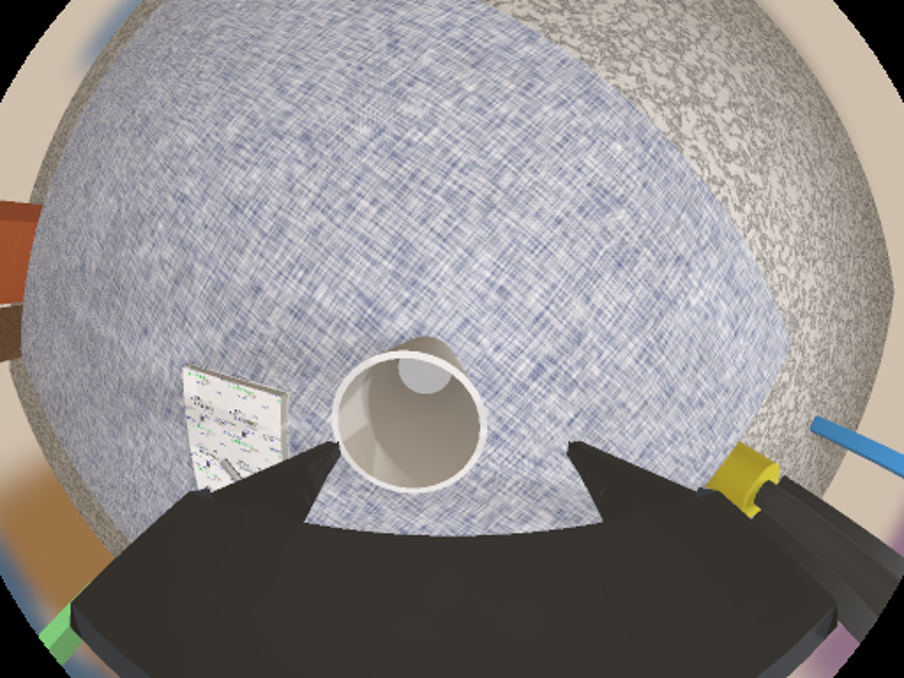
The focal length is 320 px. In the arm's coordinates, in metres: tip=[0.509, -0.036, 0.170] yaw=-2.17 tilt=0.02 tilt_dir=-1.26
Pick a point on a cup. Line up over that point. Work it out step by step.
Cup: at (410, 417)
Going straight down, the gripper lands at: (451, 371)
Offset right in the image ≈ -0.026 m
Offset up in the image ≈ -0.020 m
Image right, in the arm's axes = (cos(yaw), sin(yaw)) = (cos(-2.17), sin(-2.17)) = (-0.564, -0.826)
Image up, in the arm's axes = (-sin(yaw), cos(yaw)) = (0.826, -0.564)
Move = offset right · image right + offset up · image up = -0.026 · (-0.564, -0.826) + (-0.020) · (0.826, -0.564) = (-0.002, 0.033) m
Target = tip + move = (0.509, -0.036) + (-0.002, 0.033) = (0.507, -0.003) m
Length of the move = √((-0.002)² + 0.033²) = 0.033 m
Lined up already (within 0.02 m)? 0.033 ≥ 0.02, so no
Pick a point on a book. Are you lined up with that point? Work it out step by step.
Book: at (233, 424)
Going straight down, the gripper lands at: (451, 371)
Offset right in the image ≈ -0.192 m
Offset up in the image ≈ -0.052 m
Image right, in the arm's axes = (cos(yaw), sin(yaw)) = (cos(-2.17), sin(-2.17)) = (-0.564, -0.826)
Image up, in the arm's axes = (-sin(yaw), cos(yaw)) = (0.826, -0.564)
Move = offset right · image right + offset up · image up = -0.192 · (-0.564, -0.826) + (-0.052) · (0.826, -0.564) = (0.065, 0.188) m
Target = tip + move = (0.509, -0.036) + (0.065, 0.188) = (0.574, 0.152) m
Length of the move = √(0.065² + 0.188²) = 0.199 m
Lined up (within 0.02 m)? 0.199 ≥ 0.02, so no
